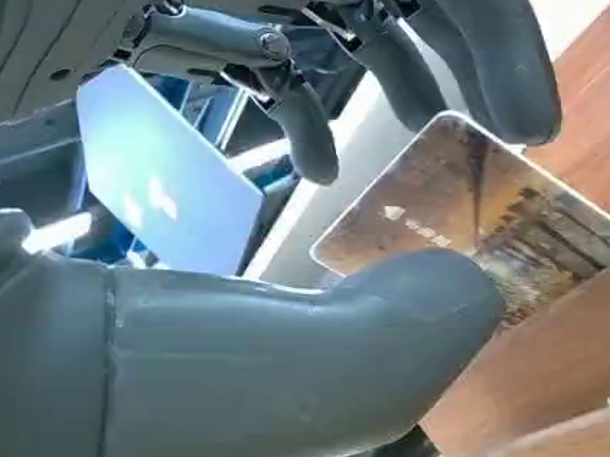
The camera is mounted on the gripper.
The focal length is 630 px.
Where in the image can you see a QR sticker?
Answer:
I can't answer that: there isn't a QR sticker in the photo.
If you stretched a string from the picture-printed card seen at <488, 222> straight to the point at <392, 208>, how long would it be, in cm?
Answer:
That's roughly 1.8 cm.
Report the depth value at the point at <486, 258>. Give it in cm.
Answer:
Maybe 11.7 cm.
